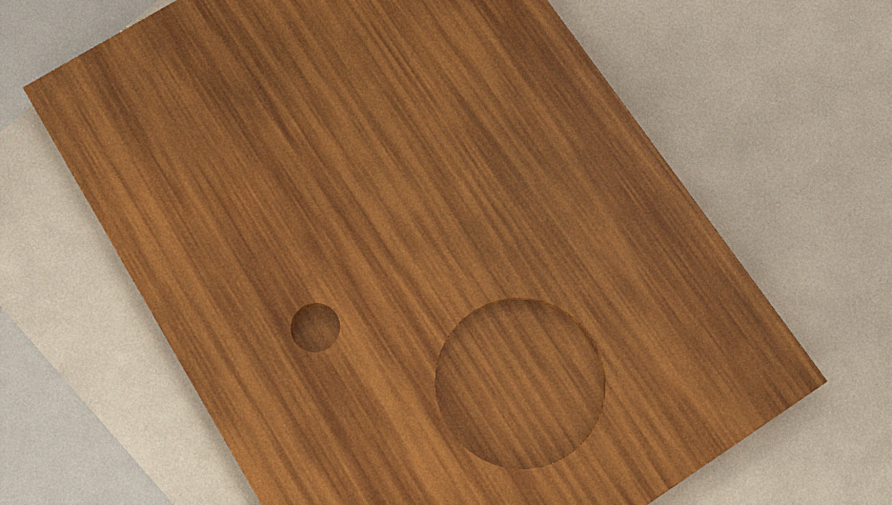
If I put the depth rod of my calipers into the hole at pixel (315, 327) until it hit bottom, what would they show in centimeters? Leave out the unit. 0.5
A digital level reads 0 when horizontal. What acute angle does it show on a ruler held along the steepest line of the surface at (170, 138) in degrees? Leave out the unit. 0
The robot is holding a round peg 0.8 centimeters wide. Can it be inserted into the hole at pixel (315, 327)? Yes
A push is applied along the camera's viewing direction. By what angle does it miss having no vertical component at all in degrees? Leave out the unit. 77
